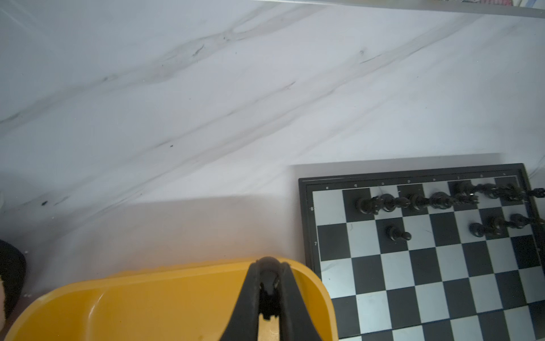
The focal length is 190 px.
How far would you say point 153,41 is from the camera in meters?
0.253

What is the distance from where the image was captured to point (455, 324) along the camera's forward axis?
0.214 metres

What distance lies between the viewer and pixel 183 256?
213mm

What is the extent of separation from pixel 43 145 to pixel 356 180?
363mm

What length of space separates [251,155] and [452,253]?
26.5 centimetres

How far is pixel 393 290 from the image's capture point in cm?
21.2

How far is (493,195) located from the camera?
239 millimetres

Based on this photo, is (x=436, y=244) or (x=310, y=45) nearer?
(x=436, y=244)

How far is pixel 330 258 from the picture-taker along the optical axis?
0.210 metres

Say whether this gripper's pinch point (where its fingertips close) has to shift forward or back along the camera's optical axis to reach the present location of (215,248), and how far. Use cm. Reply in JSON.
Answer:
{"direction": "forward", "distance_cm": 12.4}

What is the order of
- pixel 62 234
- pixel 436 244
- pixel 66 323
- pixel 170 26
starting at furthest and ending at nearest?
pixel 170 26, pixel 436 244, pixel 62 234, pixel 66 323

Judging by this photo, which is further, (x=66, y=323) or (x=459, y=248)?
(x=459, y=248)

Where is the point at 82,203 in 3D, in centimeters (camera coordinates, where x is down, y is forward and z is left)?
(3.9, 21.1, 20.7)

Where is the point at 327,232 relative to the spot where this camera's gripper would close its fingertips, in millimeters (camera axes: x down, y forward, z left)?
(19, 121, -65)

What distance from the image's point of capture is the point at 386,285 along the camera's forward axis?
0.212 metres

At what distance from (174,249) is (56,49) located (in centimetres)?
27.3

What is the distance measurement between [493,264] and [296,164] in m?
0.263

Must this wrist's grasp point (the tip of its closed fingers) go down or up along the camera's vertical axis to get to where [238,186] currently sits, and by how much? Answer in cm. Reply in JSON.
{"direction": "up", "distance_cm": 2.7}

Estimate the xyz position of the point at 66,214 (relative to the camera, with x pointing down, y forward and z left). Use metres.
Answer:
(0.049, 0.208, 0.221)

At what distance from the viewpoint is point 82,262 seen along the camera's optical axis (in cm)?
20.1

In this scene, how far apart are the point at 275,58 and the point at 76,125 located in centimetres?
25.9

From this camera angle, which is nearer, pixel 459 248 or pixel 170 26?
pixel 459 248

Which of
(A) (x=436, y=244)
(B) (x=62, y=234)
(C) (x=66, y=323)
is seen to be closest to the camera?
(C) (x=66, y=323)

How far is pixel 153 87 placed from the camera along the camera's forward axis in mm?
243

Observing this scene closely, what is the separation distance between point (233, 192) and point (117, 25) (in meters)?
0.256

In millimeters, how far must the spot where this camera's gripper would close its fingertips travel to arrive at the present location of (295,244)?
142

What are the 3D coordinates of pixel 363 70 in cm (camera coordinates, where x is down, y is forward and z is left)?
(-13.2, 28.3, -13.9)
